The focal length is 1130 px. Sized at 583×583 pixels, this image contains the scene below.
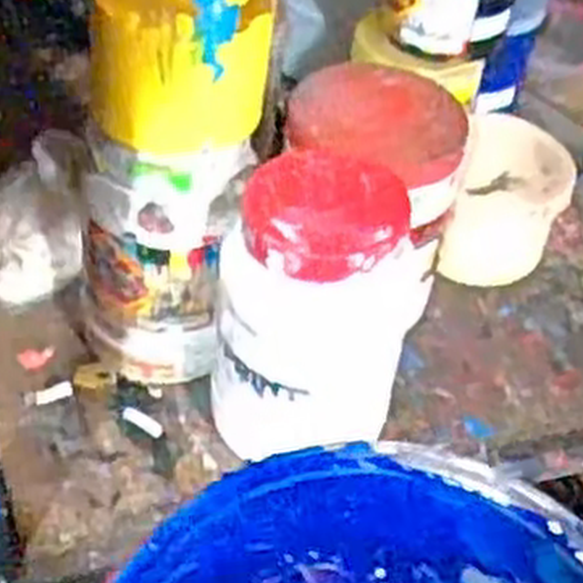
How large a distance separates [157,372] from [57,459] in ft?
0.256

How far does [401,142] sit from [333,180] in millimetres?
65

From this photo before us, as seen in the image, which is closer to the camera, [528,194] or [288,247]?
[288,247]

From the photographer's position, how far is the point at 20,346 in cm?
66.6

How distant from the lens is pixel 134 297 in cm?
60.7

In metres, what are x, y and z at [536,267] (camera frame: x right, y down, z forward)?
(0.159, -0.016, 0.749)

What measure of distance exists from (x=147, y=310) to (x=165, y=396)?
68mm

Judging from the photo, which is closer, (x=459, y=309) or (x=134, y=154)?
(x=134, y=154)

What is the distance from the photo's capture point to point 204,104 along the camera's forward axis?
1.765 ft

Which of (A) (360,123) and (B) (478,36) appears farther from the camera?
(B) (478,36)

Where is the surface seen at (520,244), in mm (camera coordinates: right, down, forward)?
(141, -29, 712)

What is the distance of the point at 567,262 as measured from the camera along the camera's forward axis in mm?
767

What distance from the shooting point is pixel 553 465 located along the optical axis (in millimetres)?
678

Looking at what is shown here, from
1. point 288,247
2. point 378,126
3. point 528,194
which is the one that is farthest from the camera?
point 528,194

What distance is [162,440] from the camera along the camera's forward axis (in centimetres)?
63.1

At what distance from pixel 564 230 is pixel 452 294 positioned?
0.106 metres

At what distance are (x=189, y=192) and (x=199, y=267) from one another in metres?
0.052

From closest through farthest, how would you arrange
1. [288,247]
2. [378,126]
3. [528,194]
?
[288,247], [378,126], [528,194]

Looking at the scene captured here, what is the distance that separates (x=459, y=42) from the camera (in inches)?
28.38

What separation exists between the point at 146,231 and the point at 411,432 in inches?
8.00

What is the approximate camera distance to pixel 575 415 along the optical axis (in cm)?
68.8

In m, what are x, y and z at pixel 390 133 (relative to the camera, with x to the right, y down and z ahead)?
(0.054, -0.087, 0.624)

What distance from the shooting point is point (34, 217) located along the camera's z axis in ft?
2.209
